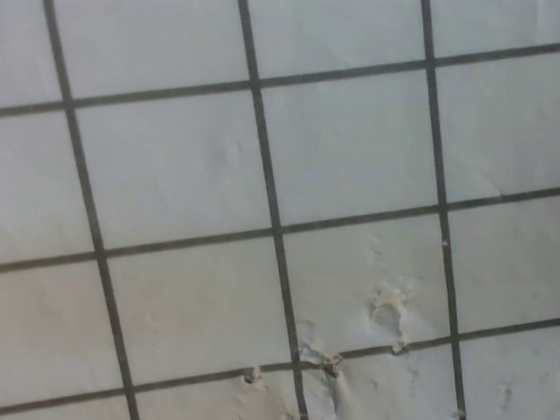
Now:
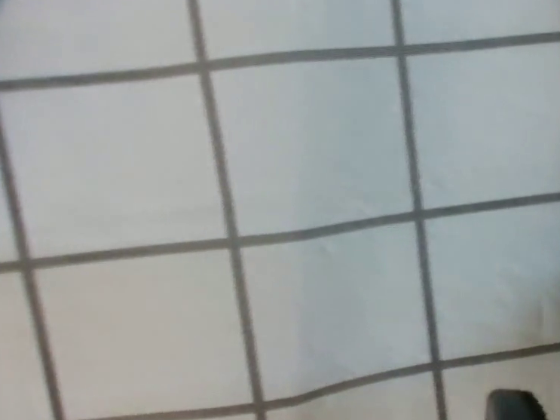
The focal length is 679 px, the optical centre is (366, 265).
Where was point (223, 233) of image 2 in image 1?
out of view
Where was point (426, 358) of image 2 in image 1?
[422, 53]
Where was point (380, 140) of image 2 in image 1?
out of view
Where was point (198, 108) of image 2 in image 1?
out of view
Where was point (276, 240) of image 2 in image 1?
out of view
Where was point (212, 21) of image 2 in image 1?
out of view
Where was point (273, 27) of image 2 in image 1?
out of view
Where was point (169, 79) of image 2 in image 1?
out of view
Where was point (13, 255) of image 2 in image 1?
out of view
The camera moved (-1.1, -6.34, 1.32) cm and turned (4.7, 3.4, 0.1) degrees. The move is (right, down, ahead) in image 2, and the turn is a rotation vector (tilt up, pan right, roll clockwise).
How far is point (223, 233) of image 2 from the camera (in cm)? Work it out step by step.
Match in image 1: out of view, so can't triangulate
Depth ≈ 15.2 cm
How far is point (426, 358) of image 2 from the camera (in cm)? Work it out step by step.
Match in image 1: (422, 53)
Lens distortion: small
Without the rotation = (422, 53) rotated by (-4.7, -3.4, -0.1) degrees = (380, 113)
Shift in y = 113 - 358 = -245 px
Pixels from centre = 113 - 265 = -152 px
Depth = (focal length × move down - pixels from centre × move ahead) / shift = (679 × (-6.34) - (-152) × 1.32) / (-245) = (-4304.86 - (-200.64)) / (-245) = -4104.22 / (-245) = 16.8 cm
